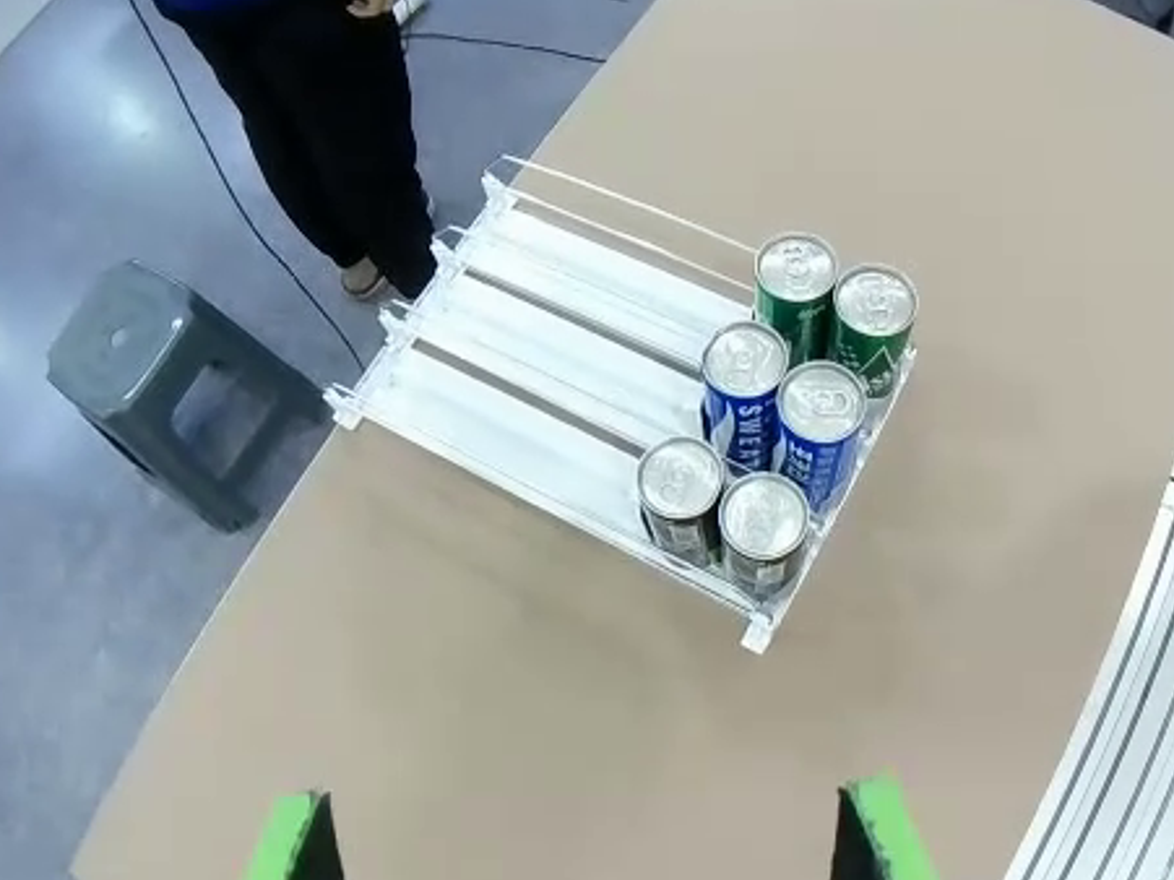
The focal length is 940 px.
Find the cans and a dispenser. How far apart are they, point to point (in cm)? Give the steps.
Cans: at (782, 415), depth ≈ 52.2 cm
Dispenser: at (521, 350), depth ≈ 72.1 cm
Difference in the image plane ≈ 17.7 cm
Depth difference = 72.1 - 52.2 = 19.9 cm
Distance = sqrt(difference in the image plane^2 + depth difference^2) = sqrt(17.7^2 + 19.9^2) = 26.6 cm
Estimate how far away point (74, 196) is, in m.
2.124
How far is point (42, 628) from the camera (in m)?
1.707
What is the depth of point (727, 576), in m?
0.608
